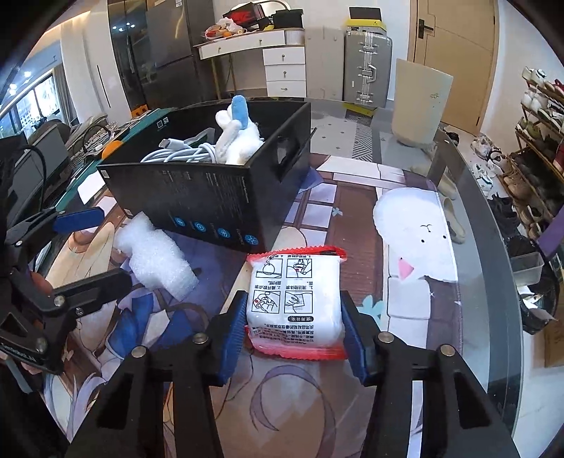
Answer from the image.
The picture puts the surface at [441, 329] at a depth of 111 mm.
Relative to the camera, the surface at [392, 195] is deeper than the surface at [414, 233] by 29 mm.
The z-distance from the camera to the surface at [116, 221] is 189 mm.
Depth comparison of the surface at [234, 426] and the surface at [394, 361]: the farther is the surface at [234, 426].
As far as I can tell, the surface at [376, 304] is 127 mm from the camera.
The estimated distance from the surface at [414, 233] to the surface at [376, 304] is 76 mm.
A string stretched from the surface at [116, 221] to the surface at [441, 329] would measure 325 mm.
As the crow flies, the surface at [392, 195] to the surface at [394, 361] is 168 mm.
